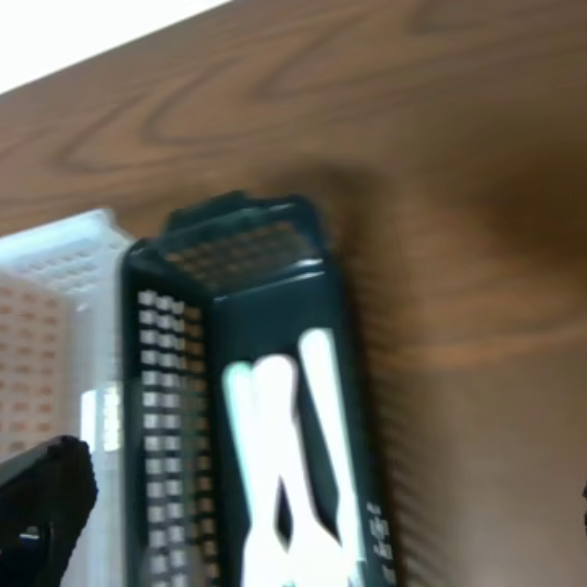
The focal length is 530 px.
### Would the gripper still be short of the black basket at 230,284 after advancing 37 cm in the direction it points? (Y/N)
N

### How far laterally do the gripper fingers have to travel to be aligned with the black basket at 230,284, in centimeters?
It comes to 7.3 cm to the left.

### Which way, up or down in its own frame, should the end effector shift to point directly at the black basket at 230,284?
Go down.

